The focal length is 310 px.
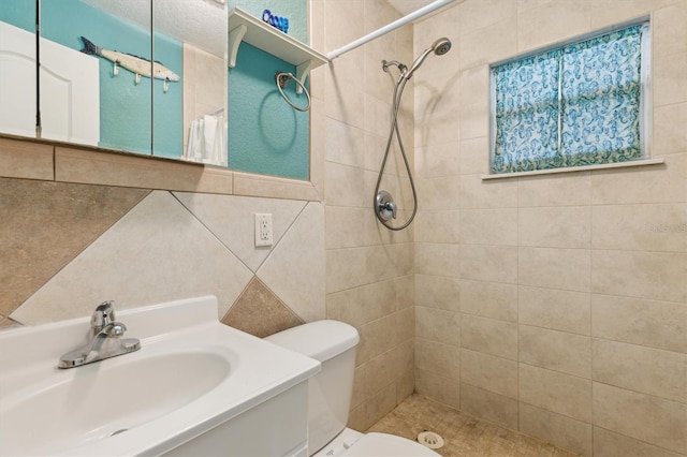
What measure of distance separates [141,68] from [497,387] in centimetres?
215

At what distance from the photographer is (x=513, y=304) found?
171 cm

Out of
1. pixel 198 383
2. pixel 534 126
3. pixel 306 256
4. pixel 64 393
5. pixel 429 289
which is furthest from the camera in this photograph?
pixel 429 289

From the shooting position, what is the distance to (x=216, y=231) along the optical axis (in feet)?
3.45

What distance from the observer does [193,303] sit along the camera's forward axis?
98 cm

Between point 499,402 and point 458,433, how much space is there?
289mm

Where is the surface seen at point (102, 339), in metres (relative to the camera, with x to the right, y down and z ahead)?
(-0.58, 0.27, 0.75)

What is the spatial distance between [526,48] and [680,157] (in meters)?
0.86

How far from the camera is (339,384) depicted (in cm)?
114

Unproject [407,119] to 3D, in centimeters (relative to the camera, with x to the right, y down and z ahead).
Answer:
(41, -70, 201)

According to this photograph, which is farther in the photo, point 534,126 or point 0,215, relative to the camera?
point 534,126

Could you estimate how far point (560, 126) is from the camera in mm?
1604

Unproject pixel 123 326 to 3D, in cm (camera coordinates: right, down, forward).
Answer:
(-53, 24, 76)

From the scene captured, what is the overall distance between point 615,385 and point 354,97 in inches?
72.9

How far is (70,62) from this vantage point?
77 centimetres

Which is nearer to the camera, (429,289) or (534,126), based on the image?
(534,126)

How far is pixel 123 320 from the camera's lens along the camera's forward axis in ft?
2.75

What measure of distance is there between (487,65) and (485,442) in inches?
80.1

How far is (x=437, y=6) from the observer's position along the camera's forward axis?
3.76 ft

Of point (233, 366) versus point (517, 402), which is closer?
point (233, 366)

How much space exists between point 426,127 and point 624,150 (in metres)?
0.99

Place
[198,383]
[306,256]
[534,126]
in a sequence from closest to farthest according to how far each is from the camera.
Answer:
[198,383] < [306,256] < [534,126]

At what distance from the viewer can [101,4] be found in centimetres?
82
